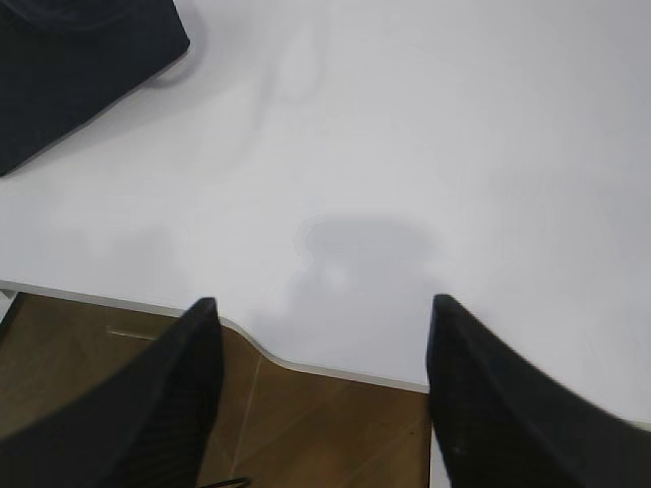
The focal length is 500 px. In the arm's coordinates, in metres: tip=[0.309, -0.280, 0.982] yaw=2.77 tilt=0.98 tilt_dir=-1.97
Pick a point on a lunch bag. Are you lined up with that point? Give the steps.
Lunch bag: pixel (81, 61)
Where the gripper would land if lowered straight down: (304, 458)
Offset right in the image ≈ -0.184 m
Offset up in the image ≈ 0.292 m
Image right, in the arm's axes = (cos(yaw), sin(yaw)) = (cos(2.77), sin(2.77)) = (-0.932, 0.363)
Image up, in the arm's axes = (-sin(yaw), cos(yaw)) = (-0.363, -0.932)
Move = offset right · image right + offset up · image up = -0.184 · (-0.932, 0.363) + 0.292 · (-0.363, -0.932) = (0.065, -0.339) m
Target = tip + move = (0.309, -0.280) + (0.065, -0.339) = (0.374, -0.619) m
Length of the move = √(0.065² + (-0.339)²) = 0.345 m
Lined up (within 0.02 m)? 0.345 ≥ 0.02, so no
